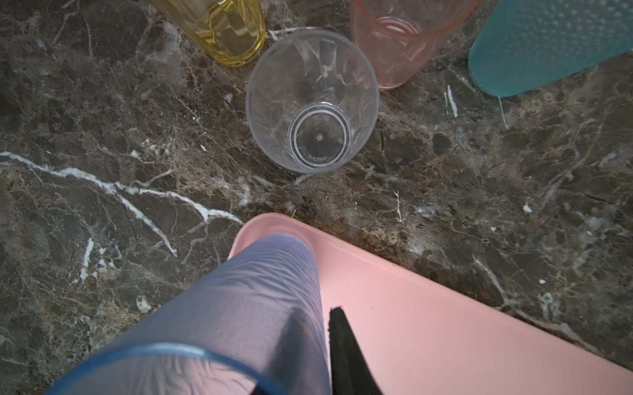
<question>Depth-wise, which is further back, pixel (502,314) or pixel (105,51)?</question>
<answer>pixel (105,51)</answer>
<question>the depth at pixel (191,162), in inches? Just the number.</question>
<answer>8.2</answer>
<question>Find the depth of pixel (543,149). [inches] Just the number.</question>
<answer>7.2</answer>
